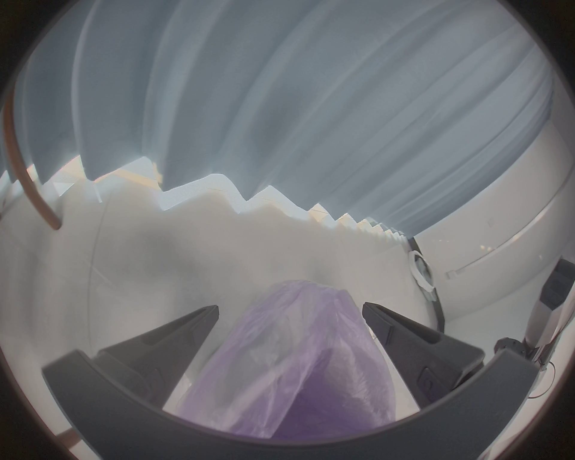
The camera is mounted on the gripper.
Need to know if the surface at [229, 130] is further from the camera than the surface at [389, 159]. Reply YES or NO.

NO.

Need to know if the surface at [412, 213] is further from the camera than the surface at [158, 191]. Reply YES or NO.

YES.

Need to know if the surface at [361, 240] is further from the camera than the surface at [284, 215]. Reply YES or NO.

YES.

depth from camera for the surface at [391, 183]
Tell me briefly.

It's 21.9 in away.

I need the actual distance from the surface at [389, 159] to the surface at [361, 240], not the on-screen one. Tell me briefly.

18.1 in

